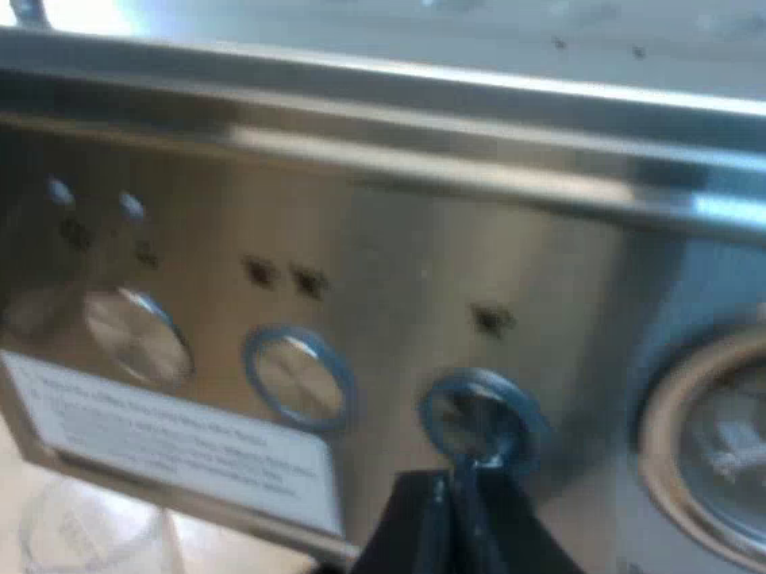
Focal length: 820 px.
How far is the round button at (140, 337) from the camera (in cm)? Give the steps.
Physical size ≈ 2.0 cm
Endpoints: (95, 292), (183, 380)
Size in pixels = √((183 - 95)² + (380 - 292)²) = 124 px
Distance from the camera = focal length · physical size / size in pixels = 820 · 2.0 / 124 = 13.2 cm
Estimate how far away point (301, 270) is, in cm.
11.6
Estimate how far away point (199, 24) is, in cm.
11.0
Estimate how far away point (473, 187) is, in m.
0.098
